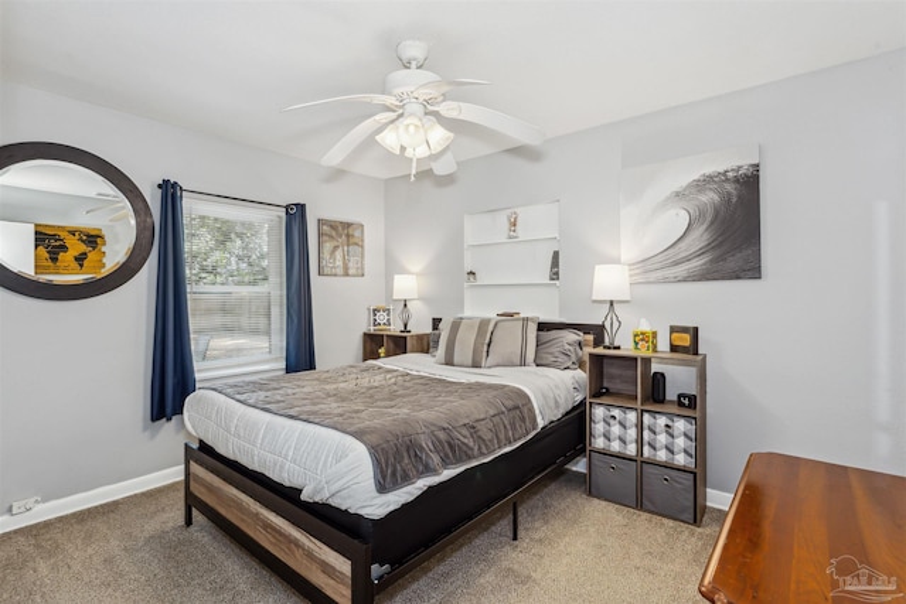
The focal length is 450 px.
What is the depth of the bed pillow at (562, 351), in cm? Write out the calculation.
Opposite edges: (535, 349), (582, 349)
Actual size ~ 33.8 cm
Apparent size = 582 - 535 = 47 px
Distance from the camera = focal length * actual size / apparent size = 450 * 33.8 / 47 = 323.6 cm
